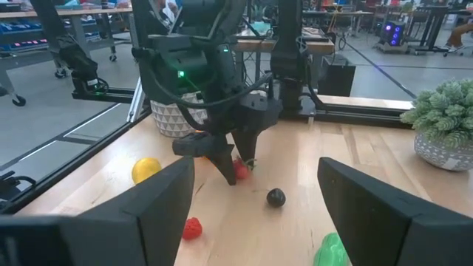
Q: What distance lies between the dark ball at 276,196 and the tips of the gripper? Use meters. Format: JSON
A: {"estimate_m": 0.233}
